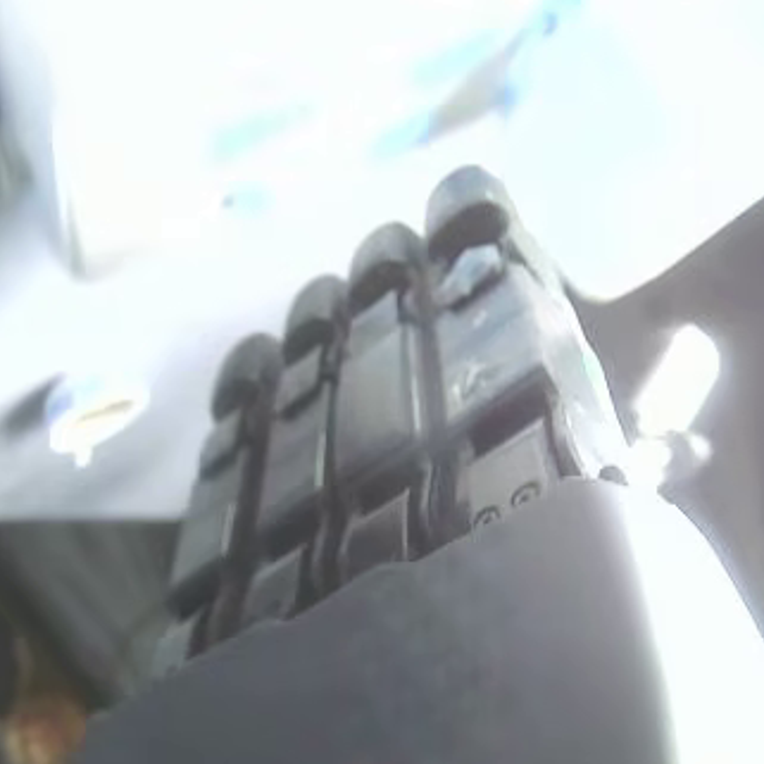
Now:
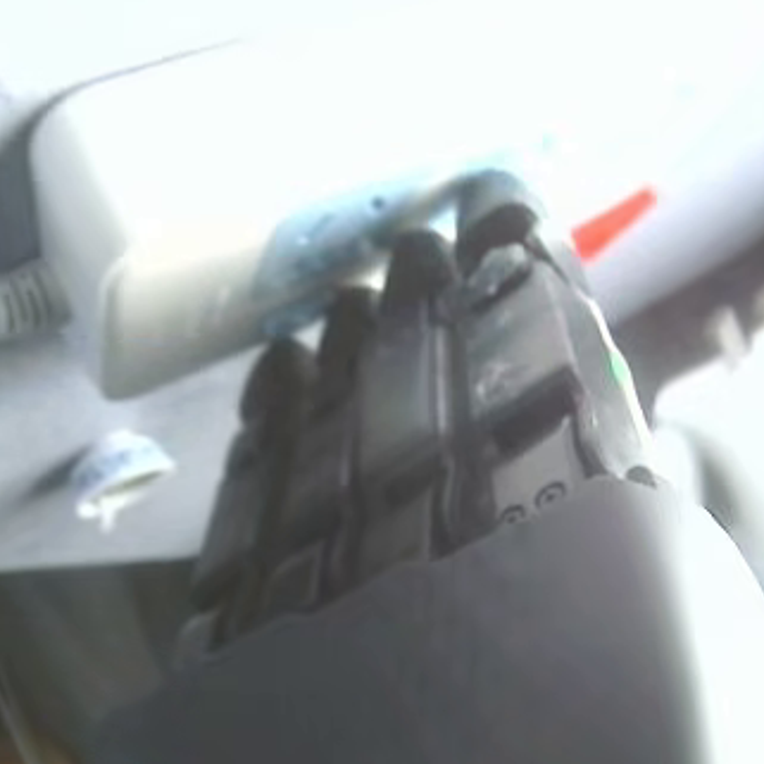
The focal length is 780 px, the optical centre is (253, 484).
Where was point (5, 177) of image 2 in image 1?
out of view
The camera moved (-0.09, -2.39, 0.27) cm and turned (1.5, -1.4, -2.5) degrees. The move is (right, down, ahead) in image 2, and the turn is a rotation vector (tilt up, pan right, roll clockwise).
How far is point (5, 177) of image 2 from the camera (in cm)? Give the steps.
Match in image 1: out of view, so can't triangulate
Estimated depth ≈ 14.0 cm
